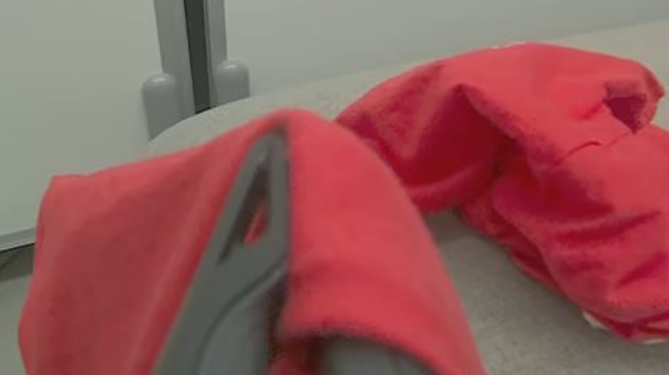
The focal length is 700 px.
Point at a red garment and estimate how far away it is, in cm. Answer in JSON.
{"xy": [646, 216], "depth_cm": 23.7}
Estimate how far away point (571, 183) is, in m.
0.24
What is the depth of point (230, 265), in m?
0.07
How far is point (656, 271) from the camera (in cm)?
23.9
